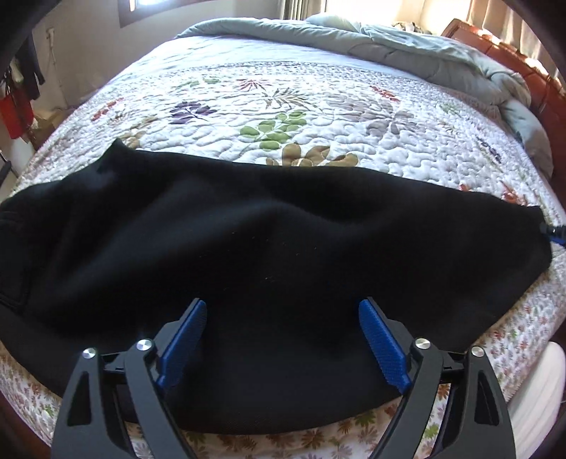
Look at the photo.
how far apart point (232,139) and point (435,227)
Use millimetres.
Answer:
about 206 mm
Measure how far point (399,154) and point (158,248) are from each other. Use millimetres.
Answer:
about 255 mm
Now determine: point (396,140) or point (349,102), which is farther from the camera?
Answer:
point (349,102)
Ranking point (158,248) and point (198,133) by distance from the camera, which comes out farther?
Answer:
point (198,133)
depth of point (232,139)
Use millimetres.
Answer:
about 203 mm
